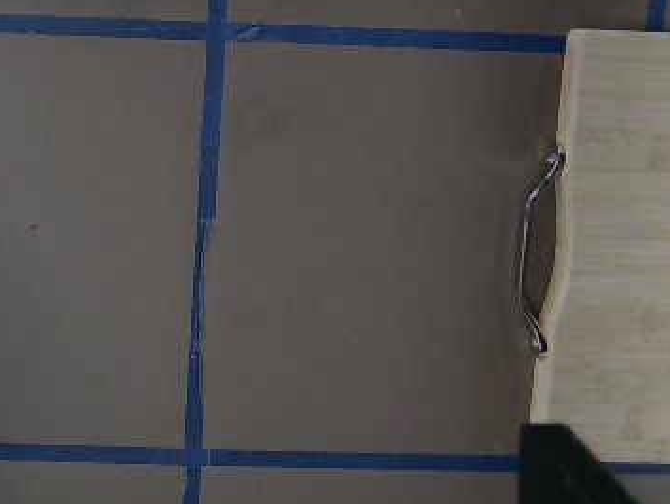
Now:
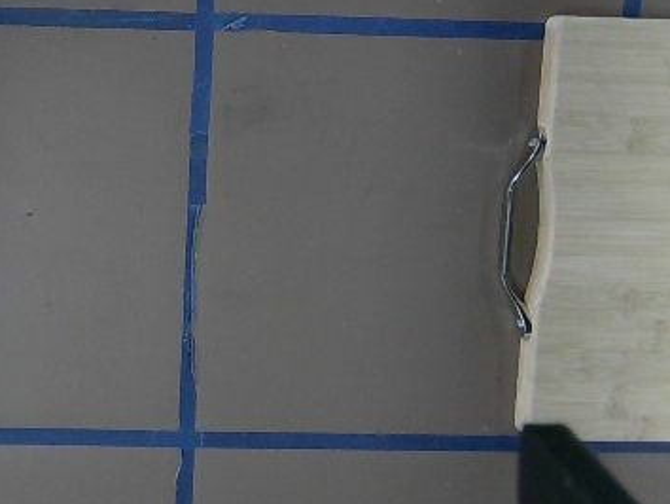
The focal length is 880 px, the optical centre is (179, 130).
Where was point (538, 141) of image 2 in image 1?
[557, 157]
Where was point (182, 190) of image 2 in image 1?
[191, 204]
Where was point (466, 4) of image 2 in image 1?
[485, 16]
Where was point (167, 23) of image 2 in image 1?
[178, 33]
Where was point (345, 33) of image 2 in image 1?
[360, 44]
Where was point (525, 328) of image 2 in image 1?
[540, 348]
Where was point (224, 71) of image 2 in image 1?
[235, 82]
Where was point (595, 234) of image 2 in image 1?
[614, 253]
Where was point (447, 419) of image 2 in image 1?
[459, 439]
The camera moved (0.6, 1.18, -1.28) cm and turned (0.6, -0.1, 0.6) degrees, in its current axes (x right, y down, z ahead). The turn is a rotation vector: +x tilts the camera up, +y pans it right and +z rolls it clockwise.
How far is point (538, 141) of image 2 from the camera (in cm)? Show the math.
Match in image 1: (557, 157)
Lens distortion: small
Without the rotation = (557, 157) rotated by (-0.6, 0.1, -0.6) degrees = (559, 162)
Shift in x = 559 − 538 = 21 px
Pixels from centre = 559 − 179 = 380 px
Depth = (focal length × move right − pixels from centre × move ahead) / shift = (880 × 0.6 − 380 × (-1.28)) / 21 = (528 − (-486.4)) / 21 = 1014.4 / 21 = 48.3 cm
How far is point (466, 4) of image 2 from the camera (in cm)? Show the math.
Match in image 1: (485, 16)
Lens distortion: small
Without the rotation = (485, 16) rotated by (-0.6, 0.1, -0.6) degrees = (485, 22)
Shift in x = 485 − 466 = 19 px
Pixels from centre = 485 − 179 = 306 px
Depth = (focal length × move right − pixels from centre × move ahead) / shift = (880 × 0.6 − 306 × (-1.28)) / 19 = (528 − (-391.68)) / 19 = 919.68 / 19 = 48.4 cm
